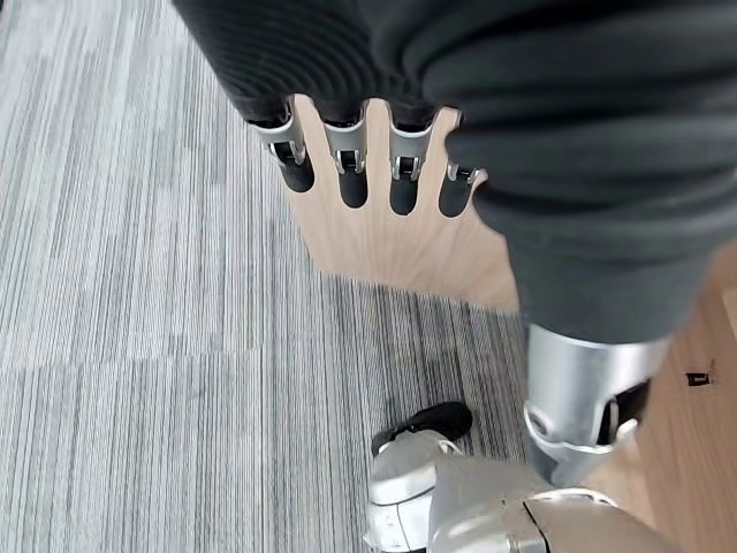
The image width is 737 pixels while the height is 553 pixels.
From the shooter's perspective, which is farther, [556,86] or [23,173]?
[23,173]

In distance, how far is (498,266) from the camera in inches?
19.90

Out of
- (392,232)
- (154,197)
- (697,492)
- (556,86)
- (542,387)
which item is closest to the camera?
(556,86)

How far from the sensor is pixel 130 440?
0.630 m

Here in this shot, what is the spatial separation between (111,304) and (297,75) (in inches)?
31.54

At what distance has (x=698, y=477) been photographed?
0.571 m

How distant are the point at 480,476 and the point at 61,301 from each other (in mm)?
830

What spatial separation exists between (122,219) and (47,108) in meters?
0.364

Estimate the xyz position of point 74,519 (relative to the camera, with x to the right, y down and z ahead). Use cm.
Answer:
(-50.1, 37.2, 59.4)

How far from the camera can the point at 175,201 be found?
769 mm

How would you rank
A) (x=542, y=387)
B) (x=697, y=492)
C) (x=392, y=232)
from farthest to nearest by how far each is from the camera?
(x=697, y=492) > (x=392, y=232) > (x=542, y=387)

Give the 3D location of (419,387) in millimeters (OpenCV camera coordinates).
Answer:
(81, 173, 674)

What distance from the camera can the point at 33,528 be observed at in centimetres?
58.7

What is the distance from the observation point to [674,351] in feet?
2.062

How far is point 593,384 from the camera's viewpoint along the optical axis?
0.065 m

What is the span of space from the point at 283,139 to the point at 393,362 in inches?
23.27

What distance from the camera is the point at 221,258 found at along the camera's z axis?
0.735 metres

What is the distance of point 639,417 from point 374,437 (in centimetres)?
62.3

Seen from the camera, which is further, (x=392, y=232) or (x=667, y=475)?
(x=667, y=475)

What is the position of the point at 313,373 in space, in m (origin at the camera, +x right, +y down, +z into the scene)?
(-0.117, 0.147, 0.674)

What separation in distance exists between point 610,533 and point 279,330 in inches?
24.22

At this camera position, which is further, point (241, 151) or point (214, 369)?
point (241, 151)

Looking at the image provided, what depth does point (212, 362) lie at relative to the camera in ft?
2.208
